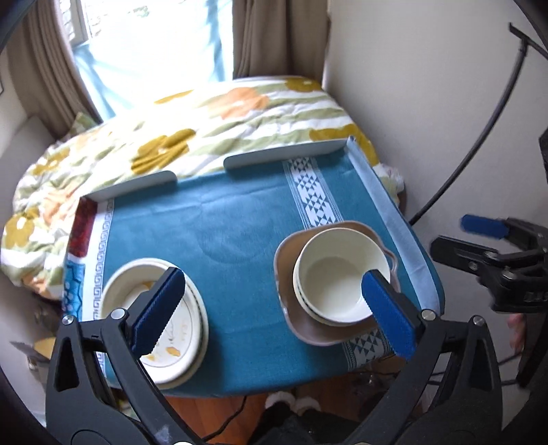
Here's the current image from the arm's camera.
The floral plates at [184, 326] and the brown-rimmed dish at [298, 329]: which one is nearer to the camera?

The brown-rimmed dish is closest.

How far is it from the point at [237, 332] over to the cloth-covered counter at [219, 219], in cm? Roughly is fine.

I get 19cm.

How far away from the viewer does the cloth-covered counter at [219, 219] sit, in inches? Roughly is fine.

About 14in.

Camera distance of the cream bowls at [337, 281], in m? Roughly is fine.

The camera is 0.26m from the cream bowls at [337, 281].

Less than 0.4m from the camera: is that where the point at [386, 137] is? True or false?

false

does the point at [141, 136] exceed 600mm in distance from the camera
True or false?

true

